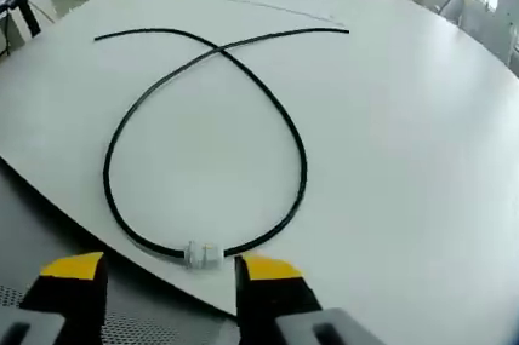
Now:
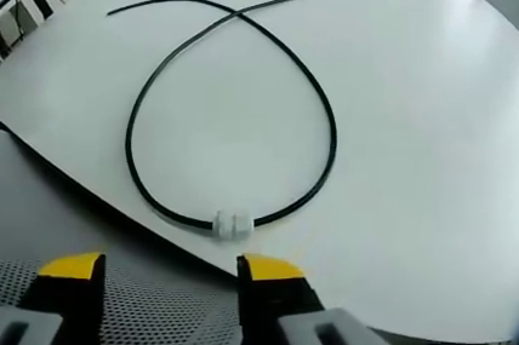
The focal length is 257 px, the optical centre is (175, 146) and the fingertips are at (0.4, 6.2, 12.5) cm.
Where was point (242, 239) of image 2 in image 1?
[212, 267]
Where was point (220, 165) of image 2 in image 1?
[192, 197]
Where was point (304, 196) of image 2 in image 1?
[275, 228]
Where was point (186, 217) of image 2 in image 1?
[158, 245]
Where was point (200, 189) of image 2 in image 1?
[173, 220]
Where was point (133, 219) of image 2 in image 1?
[108, 245]
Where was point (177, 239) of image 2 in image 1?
[150, 265]
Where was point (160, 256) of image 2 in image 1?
[132, 281]
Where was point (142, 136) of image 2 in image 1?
[120, 165]
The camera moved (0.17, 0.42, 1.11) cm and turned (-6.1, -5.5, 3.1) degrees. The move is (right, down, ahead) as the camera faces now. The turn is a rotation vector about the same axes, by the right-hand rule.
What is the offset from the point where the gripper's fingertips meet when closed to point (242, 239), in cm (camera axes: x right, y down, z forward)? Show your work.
Match in image 1: (212, 267)
Lens distortion: too large to triangulate
Depth ≈ 19.7 cm
Right of the camera ≈ 5.5 cm
Down from the camera ≈ 7.7 cm
From the fingertips = (right, down, depth) − fingertips = (5.5, 7.7, 19.7) − (0.4, 6.2, 12.5) = (5.1, 1.5, 7.2) cm
Between the fingers? no
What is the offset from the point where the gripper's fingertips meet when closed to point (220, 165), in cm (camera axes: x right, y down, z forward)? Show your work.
Match in image 1: (192, 197)
Lens distortion: small
Corrected for the turn = (192, 197) rotated by (6.1, 5.5, -3.1) degrees = (219, 168)
Parallax in y = 168 − 165 = 3 px, too small to triangulate
Depth ≈ 23.9 cm
Right of the camera = (x − centre x) × depth / focal length = (220 − 175) × 23.9 / 257 = 4.2 cm
Down from the camera = (y − centre y) × depth / focal length = (165 − 146) × 23.9 / 257 = 1.8 cm
From the fingertips = (right, down, depth) − fingertips = (4.2, 1.8, 23.9) − (0.4, 6.2, 12.5) = (3.8, -4.4, 11.4) cm
Between the fingers? no
